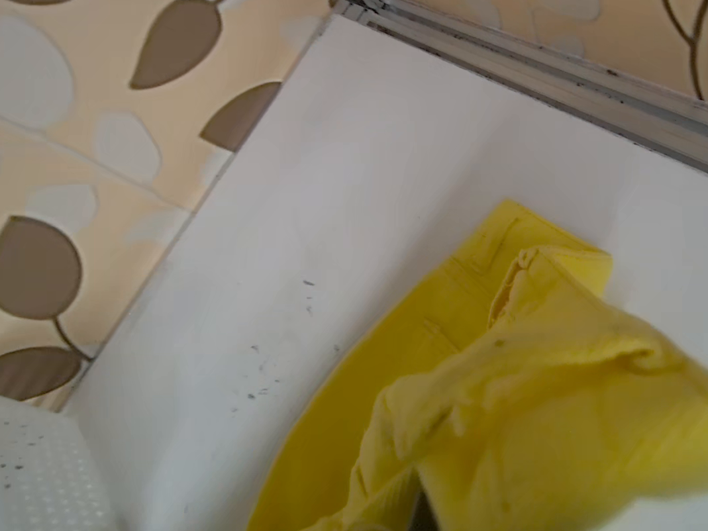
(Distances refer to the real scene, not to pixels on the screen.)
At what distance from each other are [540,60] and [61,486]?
52.9 cm

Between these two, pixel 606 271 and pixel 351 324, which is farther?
pixel 351 324

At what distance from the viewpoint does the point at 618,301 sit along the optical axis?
24.5 cm

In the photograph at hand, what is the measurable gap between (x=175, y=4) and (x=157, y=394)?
0.347 m

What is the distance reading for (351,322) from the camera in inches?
14.54

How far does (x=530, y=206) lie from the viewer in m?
0.295

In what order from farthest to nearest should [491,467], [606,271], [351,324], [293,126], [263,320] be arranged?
[293,126] → [263,320] → [351,324] → [606,271] → [491,467]

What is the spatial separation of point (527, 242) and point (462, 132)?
4.44 inches

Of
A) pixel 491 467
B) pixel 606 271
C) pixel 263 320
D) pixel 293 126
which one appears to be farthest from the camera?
pixel 293 126

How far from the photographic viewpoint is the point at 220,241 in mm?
503

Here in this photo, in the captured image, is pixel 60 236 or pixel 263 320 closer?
pixel 263 320

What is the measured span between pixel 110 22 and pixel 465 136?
0.335 meters

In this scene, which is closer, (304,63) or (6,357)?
(304,63)

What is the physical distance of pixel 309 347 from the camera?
38.9cm

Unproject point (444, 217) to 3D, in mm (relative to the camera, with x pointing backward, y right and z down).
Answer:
(-339, 72, -35)

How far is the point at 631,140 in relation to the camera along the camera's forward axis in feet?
0.860

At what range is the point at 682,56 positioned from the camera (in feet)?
0.839

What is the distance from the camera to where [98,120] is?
0.481 m

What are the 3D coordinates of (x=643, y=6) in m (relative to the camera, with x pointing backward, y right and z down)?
(-0.246, 0.190, -0.161)

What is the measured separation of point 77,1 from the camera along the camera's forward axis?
42.3cm

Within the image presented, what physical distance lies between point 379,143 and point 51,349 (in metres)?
0.419

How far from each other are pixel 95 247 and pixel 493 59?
45.0 centimetres

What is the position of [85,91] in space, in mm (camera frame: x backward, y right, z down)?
(-463, -235, -152)
